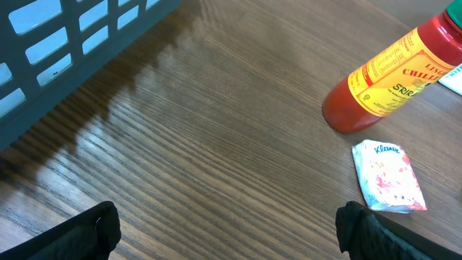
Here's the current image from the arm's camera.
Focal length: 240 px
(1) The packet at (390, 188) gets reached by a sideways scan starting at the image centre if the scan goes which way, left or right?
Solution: Right
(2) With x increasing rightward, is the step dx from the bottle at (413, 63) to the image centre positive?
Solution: No
